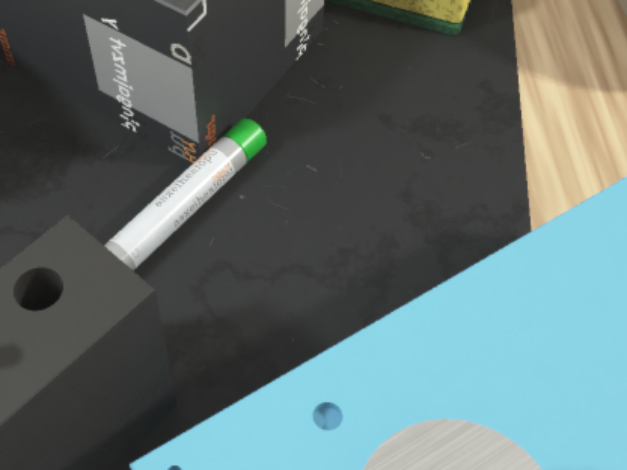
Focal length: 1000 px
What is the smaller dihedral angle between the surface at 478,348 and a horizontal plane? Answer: 0 deg
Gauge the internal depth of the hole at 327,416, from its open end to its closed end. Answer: 4 mm
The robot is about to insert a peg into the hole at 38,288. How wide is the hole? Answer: 13 mm
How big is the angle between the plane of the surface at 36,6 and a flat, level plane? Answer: 90 deg
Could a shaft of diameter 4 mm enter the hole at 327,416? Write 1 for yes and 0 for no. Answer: 1
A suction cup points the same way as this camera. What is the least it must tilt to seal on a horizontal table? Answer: 33 deg
